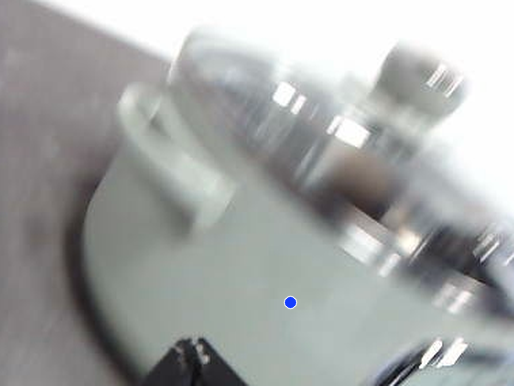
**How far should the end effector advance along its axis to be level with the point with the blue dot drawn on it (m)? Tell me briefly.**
Close to 0.113m.

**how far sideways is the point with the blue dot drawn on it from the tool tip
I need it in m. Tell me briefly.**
0.041m to the right, approximately.

